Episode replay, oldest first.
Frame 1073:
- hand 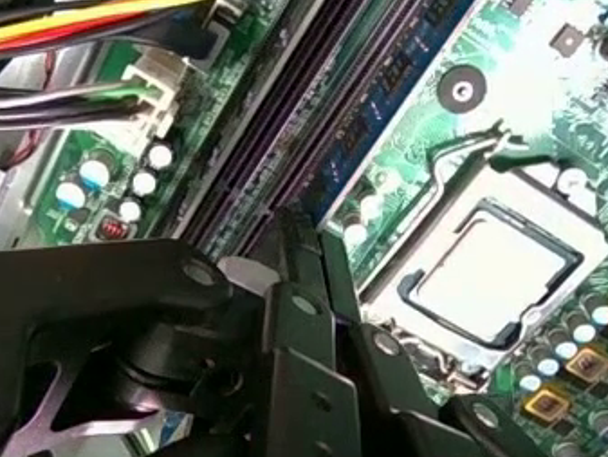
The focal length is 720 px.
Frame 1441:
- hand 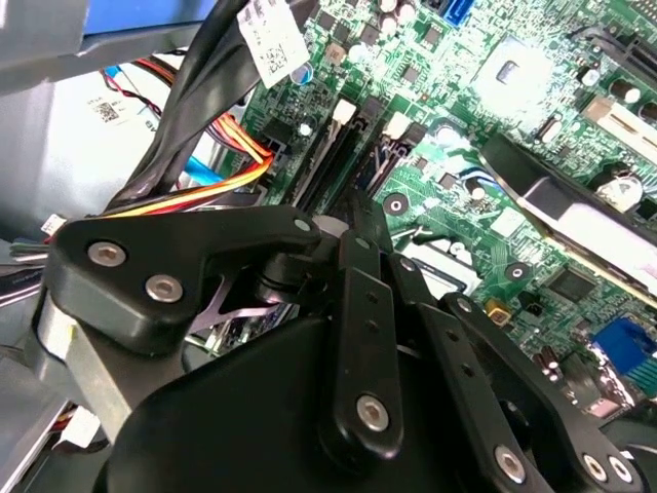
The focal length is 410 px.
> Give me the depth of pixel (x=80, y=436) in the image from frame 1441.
~17.0 cm
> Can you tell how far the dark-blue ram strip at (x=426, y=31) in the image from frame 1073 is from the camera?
~17.9 cm
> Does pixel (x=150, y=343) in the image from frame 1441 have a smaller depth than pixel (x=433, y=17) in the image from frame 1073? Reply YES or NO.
YES
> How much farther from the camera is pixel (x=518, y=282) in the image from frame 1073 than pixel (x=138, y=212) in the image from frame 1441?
6.2 cm
